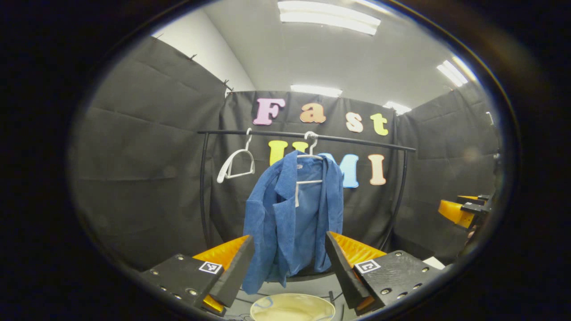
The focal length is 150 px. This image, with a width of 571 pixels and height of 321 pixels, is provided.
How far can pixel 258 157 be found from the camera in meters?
1.196

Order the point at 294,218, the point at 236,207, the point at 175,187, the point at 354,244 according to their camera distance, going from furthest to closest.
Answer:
the point at 236,207, the point at 175,187, the point at 294,218, the point at 354,244

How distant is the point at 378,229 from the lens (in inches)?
41.01

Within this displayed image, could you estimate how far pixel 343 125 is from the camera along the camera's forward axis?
3.898 ft

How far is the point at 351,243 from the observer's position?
105mm

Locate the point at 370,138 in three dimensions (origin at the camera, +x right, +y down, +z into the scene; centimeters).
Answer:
(79.3, -27.4, 114.0)

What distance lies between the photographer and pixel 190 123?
2.944 ft

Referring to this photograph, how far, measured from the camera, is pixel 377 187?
107.0 centimetres

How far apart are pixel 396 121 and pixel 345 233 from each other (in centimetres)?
128.7

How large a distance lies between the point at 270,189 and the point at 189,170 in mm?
867

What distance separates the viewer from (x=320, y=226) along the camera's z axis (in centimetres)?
51.1

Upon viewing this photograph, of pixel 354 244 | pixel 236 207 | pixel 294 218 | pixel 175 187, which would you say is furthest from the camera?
pixel 236 207

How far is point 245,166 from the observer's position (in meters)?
1.192

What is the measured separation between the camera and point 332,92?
7.525 ft

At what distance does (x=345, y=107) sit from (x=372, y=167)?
687 millimetres

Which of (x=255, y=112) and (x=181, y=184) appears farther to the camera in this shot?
(x=255, y=112)

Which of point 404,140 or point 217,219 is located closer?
point 404,140

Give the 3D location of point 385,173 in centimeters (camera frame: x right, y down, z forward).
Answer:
(94.4, 10.1, 110.0)

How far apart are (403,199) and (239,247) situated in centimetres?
131.7

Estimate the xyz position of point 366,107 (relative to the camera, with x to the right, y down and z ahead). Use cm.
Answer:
(81.5, -64.0, 114.3)

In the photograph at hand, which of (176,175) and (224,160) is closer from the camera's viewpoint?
(176,175)

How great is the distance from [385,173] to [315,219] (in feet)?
3.327

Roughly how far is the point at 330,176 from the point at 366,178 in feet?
2.590
